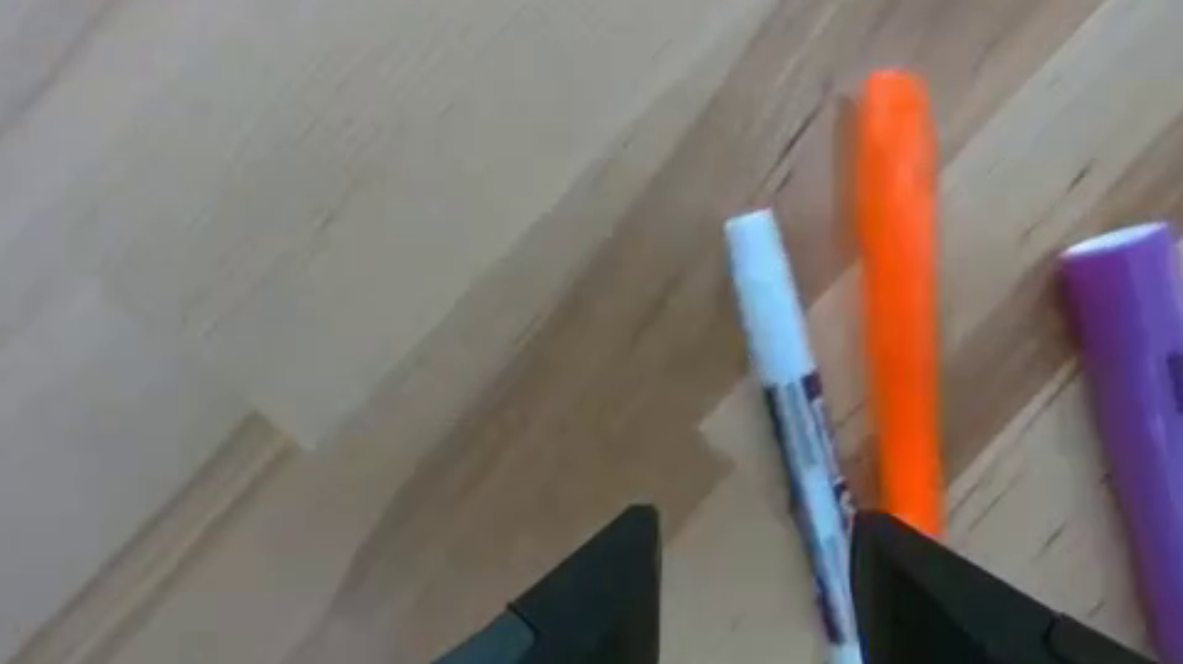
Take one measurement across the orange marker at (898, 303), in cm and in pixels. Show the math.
True size ≈ 1.2 cm
Edges: (865, 304), (934, 303)
Size in the image = √((934 − 865)² + (304 − 303)²) = 69 px
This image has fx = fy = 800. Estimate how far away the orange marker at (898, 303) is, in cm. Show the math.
Distance from the camera = focal length × true size / size in the image = 800 × 1.2 / 69 = 13.9 cm
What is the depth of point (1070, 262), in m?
0.144
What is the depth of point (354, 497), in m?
0.133
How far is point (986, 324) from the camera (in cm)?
14.9
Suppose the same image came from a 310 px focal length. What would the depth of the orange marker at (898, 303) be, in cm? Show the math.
Distance from the camera = focal length × true size / size in the image = 310 × 1.2 / 69 = 5.4 cm
